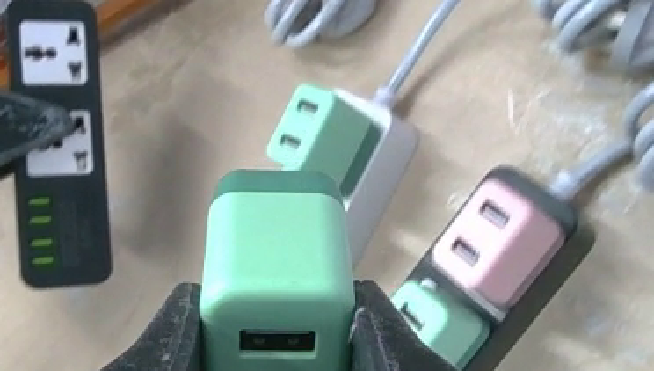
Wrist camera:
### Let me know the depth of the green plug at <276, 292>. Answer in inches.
4.8 inches

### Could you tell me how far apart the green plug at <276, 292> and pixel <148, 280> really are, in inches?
14.5 inches

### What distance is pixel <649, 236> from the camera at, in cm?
33.7 centimetres

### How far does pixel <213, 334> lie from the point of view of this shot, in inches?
4.8 inches

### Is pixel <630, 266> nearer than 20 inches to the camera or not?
yes

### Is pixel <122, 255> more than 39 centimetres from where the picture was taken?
yes

